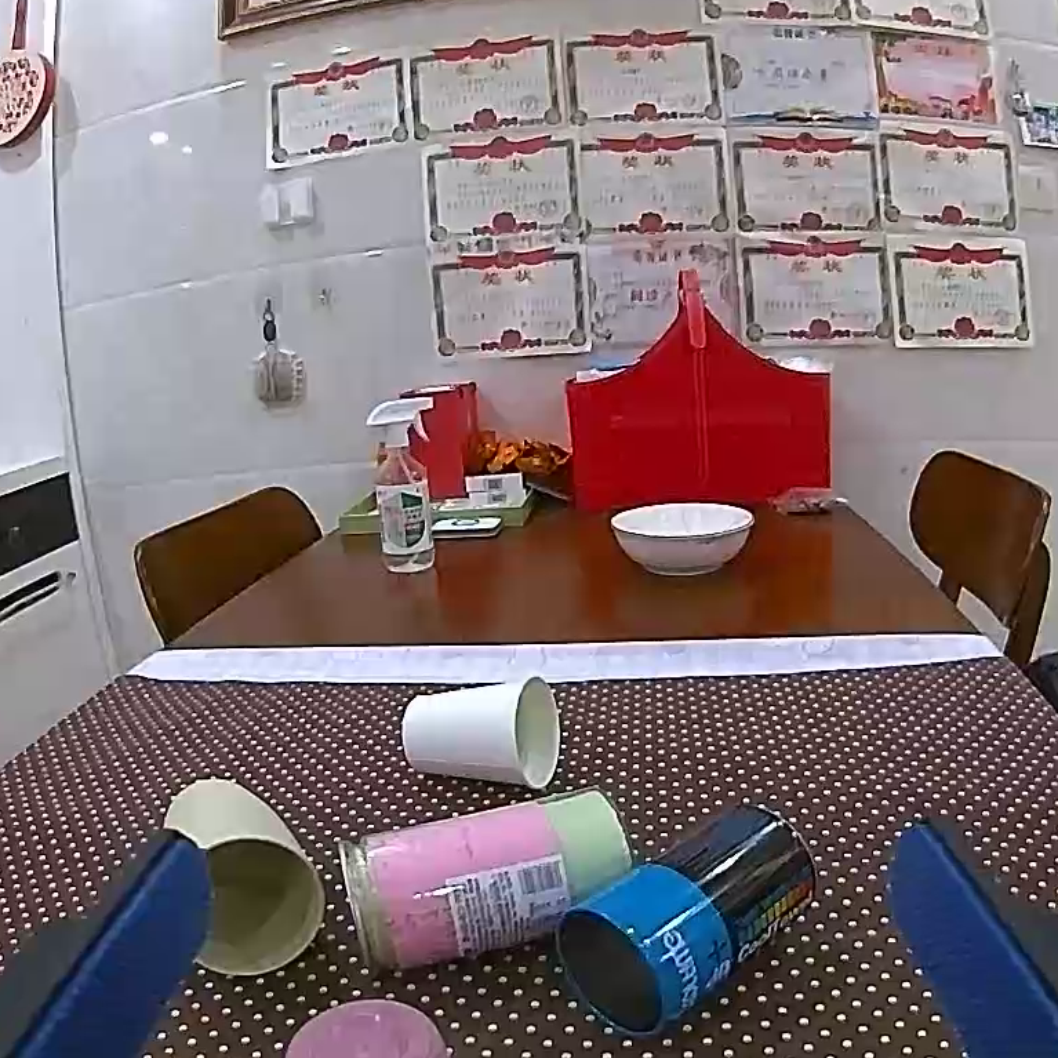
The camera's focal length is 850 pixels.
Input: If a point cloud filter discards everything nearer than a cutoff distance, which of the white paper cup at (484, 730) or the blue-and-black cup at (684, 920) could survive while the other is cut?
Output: the white paper cup
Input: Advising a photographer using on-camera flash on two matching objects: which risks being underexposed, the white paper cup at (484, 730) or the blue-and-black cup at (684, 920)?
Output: the white paper cup
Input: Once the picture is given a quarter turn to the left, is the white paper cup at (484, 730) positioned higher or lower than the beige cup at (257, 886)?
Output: higher
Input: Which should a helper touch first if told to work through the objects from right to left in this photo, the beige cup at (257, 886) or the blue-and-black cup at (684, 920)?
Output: the blue-and-black cup
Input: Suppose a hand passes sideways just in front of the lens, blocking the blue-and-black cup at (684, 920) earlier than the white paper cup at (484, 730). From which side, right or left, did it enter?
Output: right
